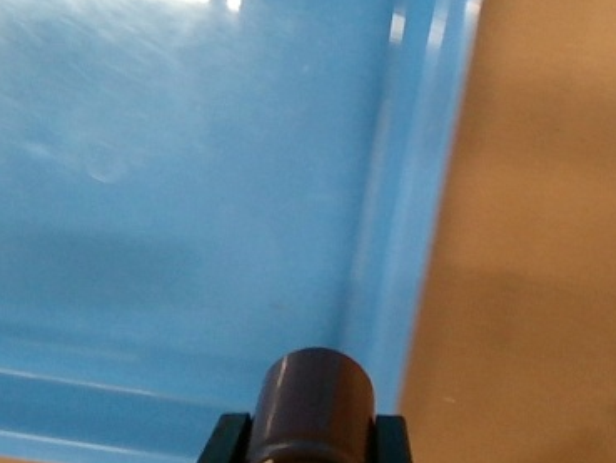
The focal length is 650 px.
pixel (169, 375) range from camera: 31 cm
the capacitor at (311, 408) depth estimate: 14 cm
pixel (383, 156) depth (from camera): 27 cm
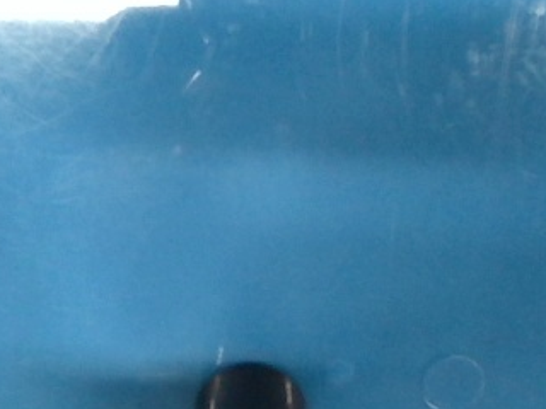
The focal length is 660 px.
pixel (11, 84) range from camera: 15 cm
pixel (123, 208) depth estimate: 16 cm
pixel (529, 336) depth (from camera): 17 cm
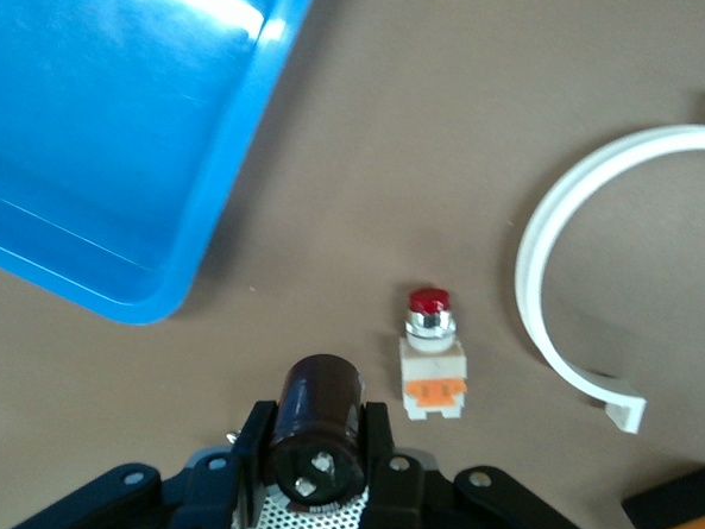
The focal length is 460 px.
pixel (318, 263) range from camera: 28 cm
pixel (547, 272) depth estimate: 28 cm
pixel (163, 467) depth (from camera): 34 cm
